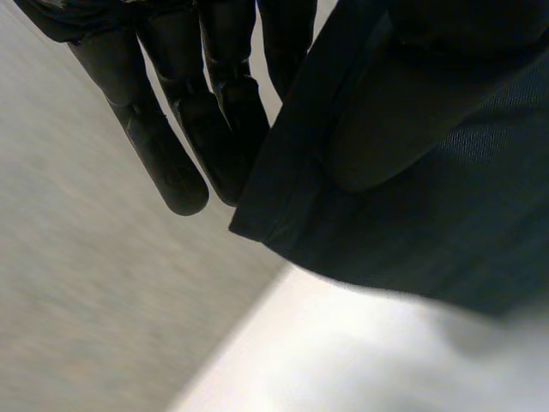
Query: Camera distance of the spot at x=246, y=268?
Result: ~59.5 cm
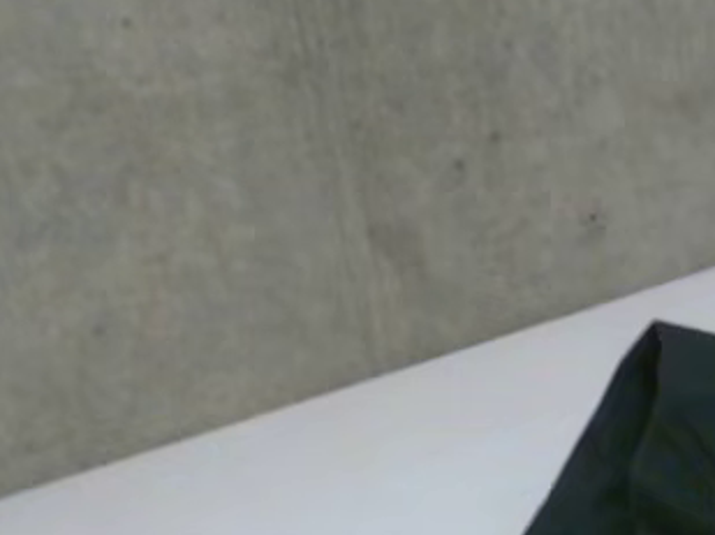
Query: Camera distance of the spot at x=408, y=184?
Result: ~74.2 cm
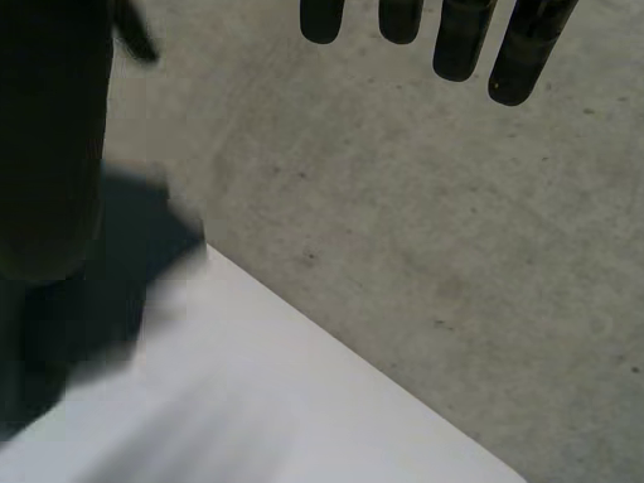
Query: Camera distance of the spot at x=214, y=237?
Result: ~74.9 cm
